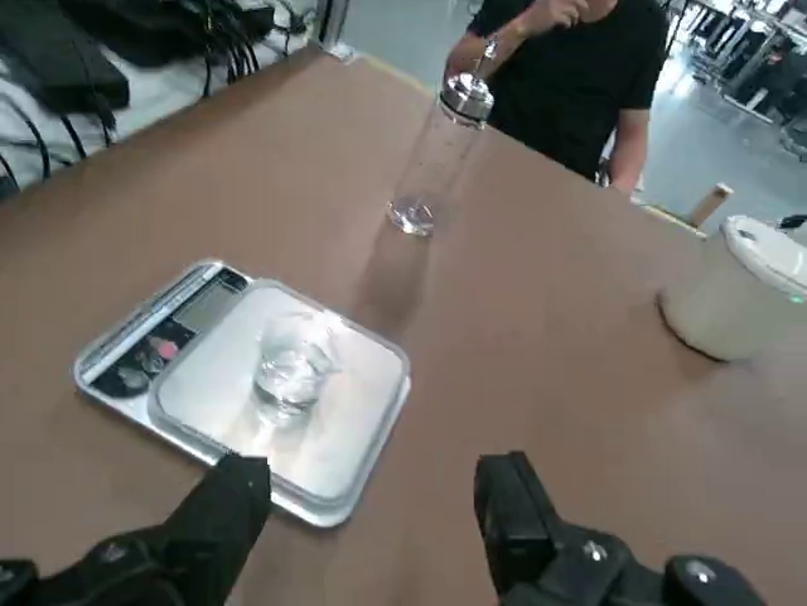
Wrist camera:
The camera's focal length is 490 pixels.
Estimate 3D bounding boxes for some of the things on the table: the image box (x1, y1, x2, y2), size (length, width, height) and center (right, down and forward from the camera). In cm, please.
- silver digital scale: [73, 260, 411, 528]; [20.5, 14.4, 3.4]; [-10.4, 5.4, 35.8] cm

